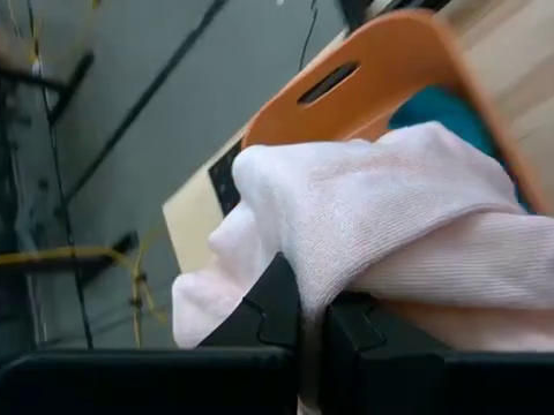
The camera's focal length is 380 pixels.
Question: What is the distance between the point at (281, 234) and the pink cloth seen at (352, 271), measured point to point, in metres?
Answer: Around 0.028 m.

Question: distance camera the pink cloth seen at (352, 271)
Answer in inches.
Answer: Around 3.1 in.

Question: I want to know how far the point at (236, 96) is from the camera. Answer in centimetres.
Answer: Around 154.4 cm.

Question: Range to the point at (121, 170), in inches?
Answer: Around 81.5 in.

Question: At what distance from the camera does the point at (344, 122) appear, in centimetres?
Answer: Around 28.8 cm.

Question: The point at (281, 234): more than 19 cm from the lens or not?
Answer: No.

